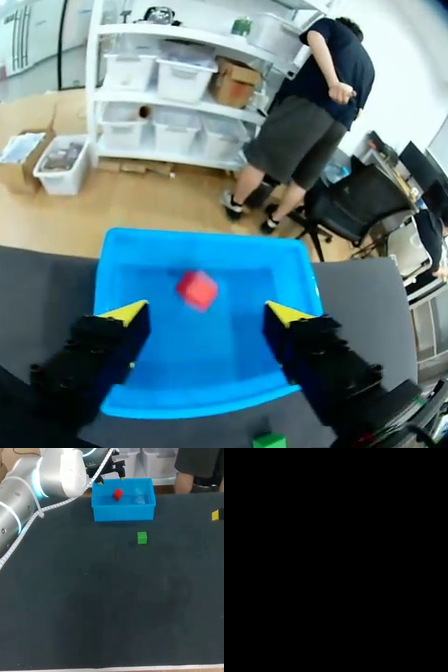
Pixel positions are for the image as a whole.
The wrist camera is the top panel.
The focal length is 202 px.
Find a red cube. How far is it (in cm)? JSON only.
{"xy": [196, 289], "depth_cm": 20.2}
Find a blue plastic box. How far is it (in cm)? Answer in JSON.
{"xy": [179, 381], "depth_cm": 17.1}
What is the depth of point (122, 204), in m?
1.137
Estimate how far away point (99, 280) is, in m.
0.148
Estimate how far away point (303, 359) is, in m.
0.063
